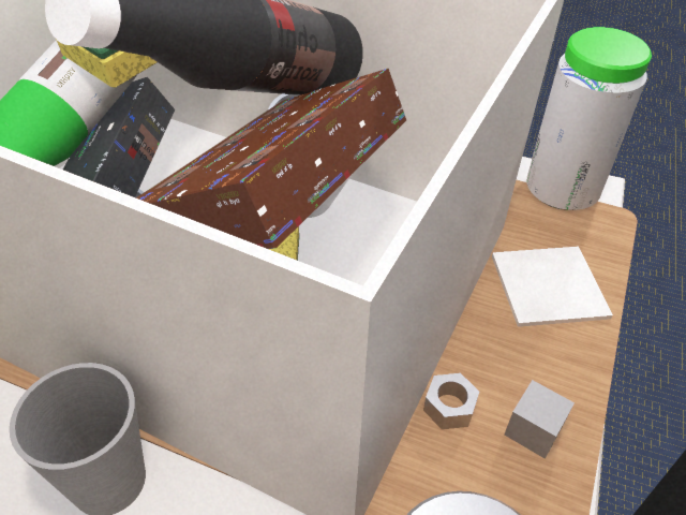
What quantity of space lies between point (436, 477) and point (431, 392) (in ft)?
0.181

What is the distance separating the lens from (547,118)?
1.845 ft

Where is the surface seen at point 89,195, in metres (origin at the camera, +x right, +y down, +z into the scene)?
(-0.106, -0.026, 0.280)

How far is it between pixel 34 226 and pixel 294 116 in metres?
0.161

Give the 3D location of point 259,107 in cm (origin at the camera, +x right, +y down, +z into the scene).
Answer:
(-7.7, -13.8, 61.7)

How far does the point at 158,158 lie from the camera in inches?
25.19

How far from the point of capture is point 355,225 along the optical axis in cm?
58.0

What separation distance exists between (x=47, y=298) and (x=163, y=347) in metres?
0.081

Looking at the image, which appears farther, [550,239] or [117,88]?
[550,239]

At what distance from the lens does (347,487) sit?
0.354 metres

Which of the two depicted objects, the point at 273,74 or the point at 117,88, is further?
the point at 117,88

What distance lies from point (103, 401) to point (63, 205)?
0.510 ft

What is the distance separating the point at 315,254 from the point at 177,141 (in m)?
0.207

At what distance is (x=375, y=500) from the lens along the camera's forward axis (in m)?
0.415

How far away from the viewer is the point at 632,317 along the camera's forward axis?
1.717 metres

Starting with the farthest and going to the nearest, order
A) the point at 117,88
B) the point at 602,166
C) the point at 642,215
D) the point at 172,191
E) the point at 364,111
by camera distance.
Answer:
the point at 642,215, the point at 602,166, the point at 117,88, the point at 364,111, the point at 172,191

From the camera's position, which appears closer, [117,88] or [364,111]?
[364,111]

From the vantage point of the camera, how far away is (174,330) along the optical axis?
327 mm

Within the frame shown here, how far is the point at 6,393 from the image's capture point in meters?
0.466

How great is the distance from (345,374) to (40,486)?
0.836ft

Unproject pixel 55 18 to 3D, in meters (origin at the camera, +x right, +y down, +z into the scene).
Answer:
(-0.131, -0.109, 0.305)

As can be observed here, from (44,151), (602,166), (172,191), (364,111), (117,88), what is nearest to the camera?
(172,191)

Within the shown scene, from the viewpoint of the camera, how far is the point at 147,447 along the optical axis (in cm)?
43.9
